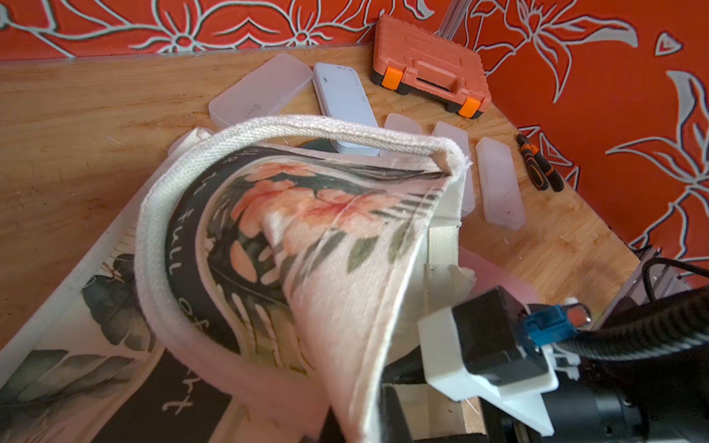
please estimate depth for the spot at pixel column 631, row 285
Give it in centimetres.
Looks like 56.5 centimeters.
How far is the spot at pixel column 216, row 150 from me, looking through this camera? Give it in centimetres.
I'd estimate 17.0 centimeters.
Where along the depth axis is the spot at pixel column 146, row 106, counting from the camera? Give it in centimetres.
The camera is 45.5 centimeters from the spot at pixel column 146, row 106.
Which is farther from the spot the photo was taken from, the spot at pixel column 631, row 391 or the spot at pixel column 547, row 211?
The spot at pixel column 547, row 211, it's more distant.
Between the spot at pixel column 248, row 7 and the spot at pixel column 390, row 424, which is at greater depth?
The spot at pixel column 248, row 7 is more distant.
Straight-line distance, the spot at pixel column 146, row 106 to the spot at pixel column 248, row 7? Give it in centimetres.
Roughly 24.9 centimeters.
